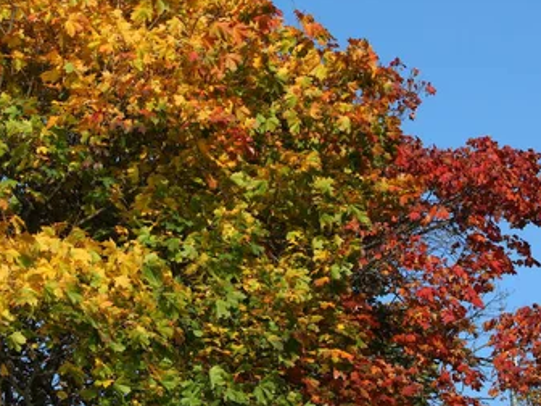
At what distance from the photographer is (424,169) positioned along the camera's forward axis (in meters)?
23.3

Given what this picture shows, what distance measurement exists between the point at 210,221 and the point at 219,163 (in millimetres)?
747

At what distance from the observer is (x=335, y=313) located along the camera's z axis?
16848 mm

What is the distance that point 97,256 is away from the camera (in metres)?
12.3

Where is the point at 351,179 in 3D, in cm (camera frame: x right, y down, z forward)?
(118, -34, 1747)

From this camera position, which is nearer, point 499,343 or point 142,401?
point 142,401

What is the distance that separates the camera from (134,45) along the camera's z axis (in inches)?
544

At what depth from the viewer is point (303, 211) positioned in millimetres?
16504

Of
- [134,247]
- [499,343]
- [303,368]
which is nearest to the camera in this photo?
[134,247]

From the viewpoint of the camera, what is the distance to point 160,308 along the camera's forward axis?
13.2 meters

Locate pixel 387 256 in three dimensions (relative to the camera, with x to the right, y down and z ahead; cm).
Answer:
(211, 98, 2188)

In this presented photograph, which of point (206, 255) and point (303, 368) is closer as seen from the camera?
point (206, 255)

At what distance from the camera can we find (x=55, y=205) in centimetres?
1552

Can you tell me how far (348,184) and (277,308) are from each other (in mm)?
2887

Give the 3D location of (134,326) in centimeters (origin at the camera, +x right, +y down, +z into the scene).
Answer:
(-141, 128, 1260)

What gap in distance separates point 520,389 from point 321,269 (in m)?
7.13

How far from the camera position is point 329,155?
17.5 metres

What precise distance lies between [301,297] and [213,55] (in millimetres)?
3250

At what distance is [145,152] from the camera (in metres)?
14.8

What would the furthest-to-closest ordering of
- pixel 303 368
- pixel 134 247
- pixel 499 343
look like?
1. pixel 499 343
2. pixel 303 368
3. pixel 134 247

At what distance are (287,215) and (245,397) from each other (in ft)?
11.5

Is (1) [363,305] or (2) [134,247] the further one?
(1) [363,305]

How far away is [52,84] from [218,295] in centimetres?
323
